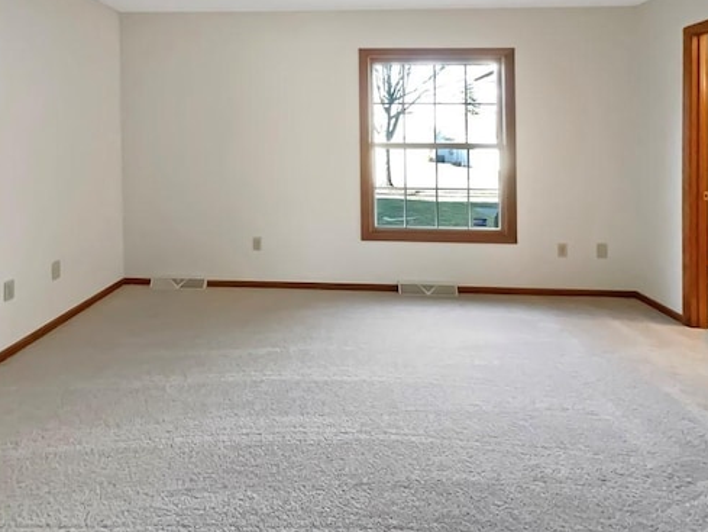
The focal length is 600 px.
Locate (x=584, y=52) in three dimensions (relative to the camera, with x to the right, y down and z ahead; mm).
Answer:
(1844, -1708, 4912)

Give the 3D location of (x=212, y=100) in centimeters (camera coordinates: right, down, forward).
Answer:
(-122, -142, 515)

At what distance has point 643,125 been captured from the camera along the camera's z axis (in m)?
4.79

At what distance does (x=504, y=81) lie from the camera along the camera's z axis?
5035 mm

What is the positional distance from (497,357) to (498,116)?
2.47 metres

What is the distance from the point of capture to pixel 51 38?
3887 millimetres

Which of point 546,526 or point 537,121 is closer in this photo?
point 546,526

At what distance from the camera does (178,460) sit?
222cm

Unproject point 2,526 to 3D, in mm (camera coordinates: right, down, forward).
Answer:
(-1069, 792, 1790)

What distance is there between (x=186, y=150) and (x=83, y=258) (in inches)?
52.4

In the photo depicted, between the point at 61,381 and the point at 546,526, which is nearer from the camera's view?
the point at 546,526

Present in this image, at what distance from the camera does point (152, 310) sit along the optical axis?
4.44 metres

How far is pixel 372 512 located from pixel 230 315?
8.73 ft

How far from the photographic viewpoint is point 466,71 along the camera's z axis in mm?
5128

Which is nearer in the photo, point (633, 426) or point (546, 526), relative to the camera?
point (546, 526)

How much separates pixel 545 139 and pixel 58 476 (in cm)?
429

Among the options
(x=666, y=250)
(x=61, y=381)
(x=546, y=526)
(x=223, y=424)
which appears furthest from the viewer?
(x=666, y=250)

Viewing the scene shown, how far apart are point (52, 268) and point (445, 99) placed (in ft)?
11.0

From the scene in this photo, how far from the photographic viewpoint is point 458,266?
517 cm

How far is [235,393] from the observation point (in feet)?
9.47

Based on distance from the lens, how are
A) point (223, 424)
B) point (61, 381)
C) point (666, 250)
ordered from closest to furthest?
1. point (223, 424)
2. point (61, 381)
3. point (666, 250)

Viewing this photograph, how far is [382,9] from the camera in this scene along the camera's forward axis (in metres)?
4.91

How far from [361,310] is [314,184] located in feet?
4.19
